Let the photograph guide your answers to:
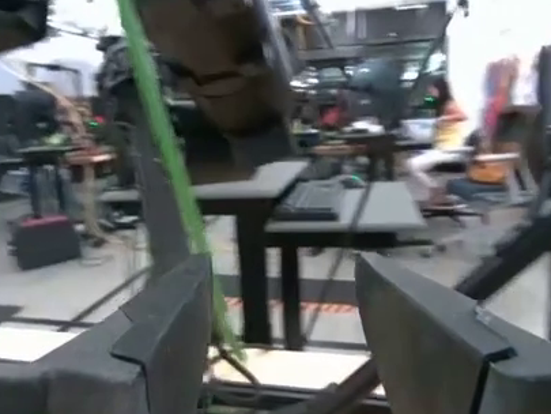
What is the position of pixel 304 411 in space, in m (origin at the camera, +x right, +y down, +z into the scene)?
(0.027, 0.199, 0.432)

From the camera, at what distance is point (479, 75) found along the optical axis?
380.3 cm

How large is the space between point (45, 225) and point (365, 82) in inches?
117.82

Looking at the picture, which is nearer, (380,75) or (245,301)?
(245,301)

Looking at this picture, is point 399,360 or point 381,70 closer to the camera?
point 399,360

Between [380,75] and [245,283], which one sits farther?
[380,75]

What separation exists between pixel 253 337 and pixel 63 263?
3163 millimetres

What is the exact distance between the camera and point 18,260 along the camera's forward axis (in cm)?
352.0

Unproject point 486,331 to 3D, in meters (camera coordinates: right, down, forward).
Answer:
(0.031, 0.018, 0.067)

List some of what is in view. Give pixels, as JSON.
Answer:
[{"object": "green stem", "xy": [170, 143]}]

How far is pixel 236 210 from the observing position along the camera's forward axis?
1059mm

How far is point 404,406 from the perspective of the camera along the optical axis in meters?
0.086

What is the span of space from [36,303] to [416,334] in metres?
3.386

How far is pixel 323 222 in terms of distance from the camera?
1.035 metres

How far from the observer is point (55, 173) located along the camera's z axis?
409.0cm

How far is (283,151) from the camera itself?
24.8 cm

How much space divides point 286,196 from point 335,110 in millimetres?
3018

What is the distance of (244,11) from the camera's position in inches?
6.71
